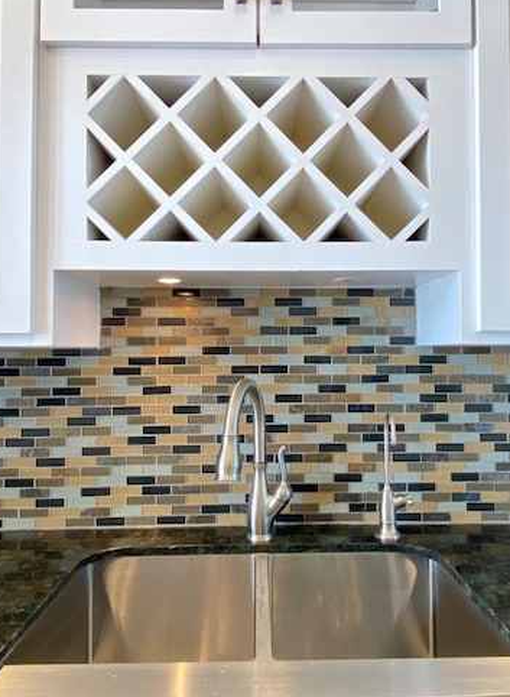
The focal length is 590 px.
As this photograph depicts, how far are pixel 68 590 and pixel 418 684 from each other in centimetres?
66

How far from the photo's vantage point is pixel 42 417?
1333 millimetres

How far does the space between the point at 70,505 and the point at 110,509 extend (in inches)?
3.5

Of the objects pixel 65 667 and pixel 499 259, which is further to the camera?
pixel 499 259

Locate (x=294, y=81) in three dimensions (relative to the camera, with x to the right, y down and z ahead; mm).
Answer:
(69, -475, 1039)

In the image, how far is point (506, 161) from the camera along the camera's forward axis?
103 cm

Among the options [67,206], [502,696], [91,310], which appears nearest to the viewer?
[502,696]

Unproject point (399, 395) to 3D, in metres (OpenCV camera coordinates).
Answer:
(0.33, 0.11, 1.35)

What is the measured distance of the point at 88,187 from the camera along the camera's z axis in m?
1.04

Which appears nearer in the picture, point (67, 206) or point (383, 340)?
point (67, 206)

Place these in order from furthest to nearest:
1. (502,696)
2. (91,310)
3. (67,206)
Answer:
1. (91,310)
2. (67,206)
3. (502,696)

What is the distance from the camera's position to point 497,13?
3.37 feet

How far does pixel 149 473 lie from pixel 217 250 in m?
0.58

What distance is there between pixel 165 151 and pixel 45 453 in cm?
72

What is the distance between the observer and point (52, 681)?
730 millimetres

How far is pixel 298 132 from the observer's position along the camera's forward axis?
1.21m

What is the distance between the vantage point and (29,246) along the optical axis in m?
1.02

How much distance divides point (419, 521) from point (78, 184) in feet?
3.34

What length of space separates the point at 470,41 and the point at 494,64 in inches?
2.3

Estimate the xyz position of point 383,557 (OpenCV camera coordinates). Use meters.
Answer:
(0.27, 0.43, 1.23)

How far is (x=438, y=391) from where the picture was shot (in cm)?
136

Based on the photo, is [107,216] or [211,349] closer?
[107,216]

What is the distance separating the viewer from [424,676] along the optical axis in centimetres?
73
